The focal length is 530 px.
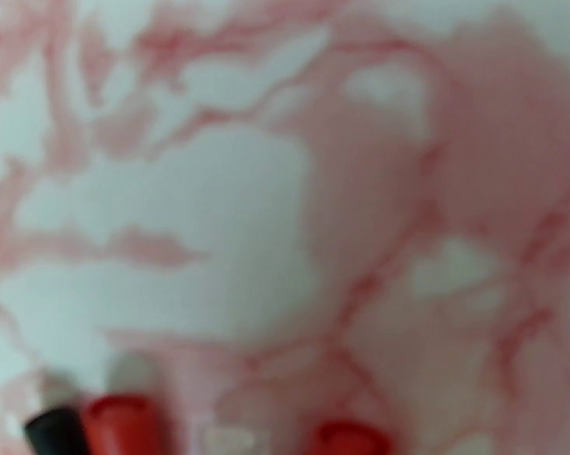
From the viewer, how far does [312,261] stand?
100mm

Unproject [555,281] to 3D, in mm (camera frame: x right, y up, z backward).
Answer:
(51, -10, -89)

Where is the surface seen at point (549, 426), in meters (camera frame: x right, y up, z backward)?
(0.054, -0.041, -0.091)

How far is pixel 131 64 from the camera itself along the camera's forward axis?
10.6 cm

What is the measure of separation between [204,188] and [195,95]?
1.9 cm

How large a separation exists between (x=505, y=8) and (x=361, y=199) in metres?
0.048

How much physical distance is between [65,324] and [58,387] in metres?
0.018

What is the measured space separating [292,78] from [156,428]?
0.083 m

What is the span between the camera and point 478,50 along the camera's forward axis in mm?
90

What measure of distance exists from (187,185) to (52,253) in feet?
0.130

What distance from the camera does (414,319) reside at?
96 millimetres

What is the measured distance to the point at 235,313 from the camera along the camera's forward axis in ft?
0.343

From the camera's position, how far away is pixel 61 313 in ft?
0.378

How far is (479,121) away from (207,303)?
6.5 cm

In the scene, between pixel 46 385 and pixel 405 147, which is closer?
pixel 405 147

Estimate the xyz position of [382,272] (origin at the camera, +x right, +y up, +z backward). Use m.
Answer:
(0.018, -0.008, -0.097)

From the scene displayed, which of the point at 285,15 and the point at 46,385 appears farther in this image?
the point at 46,385

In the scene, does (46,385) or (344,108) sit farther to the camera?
(46,385)

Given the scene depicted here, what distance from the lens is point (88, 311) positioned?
11.3 cm

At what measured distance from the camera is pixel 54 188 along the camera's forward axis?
0.113m

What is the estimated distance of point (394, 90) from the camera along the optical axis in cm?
9.4
